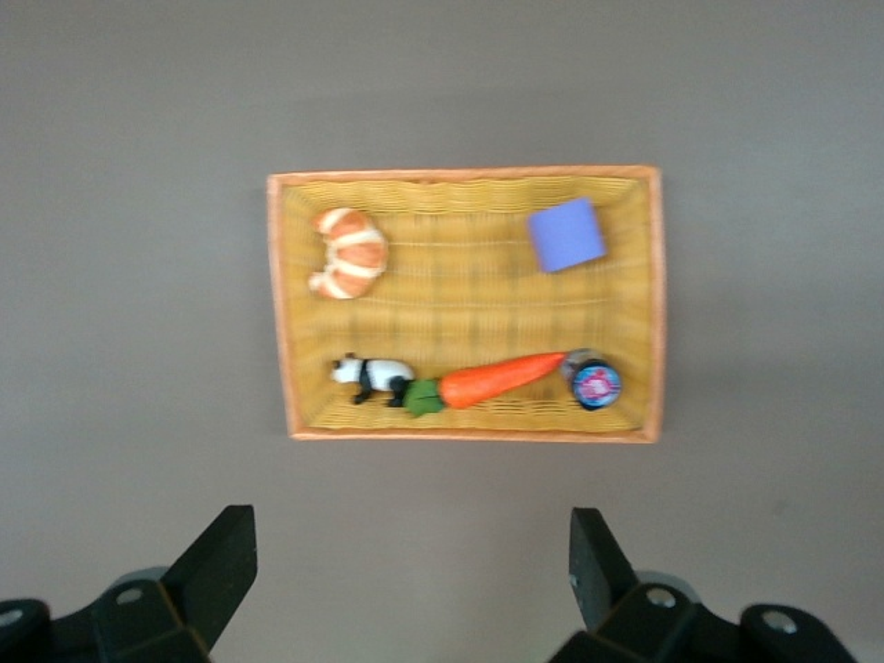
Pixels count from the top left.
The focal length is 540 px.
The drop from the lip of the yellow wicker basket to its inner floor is 64 mm.
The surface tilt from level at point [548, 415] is 65 degrees.
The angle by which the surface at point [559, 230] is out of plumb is 82 degrees.
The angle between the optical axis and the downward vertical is 8 degrees.
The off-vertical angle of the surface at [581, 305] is 89 degrees.
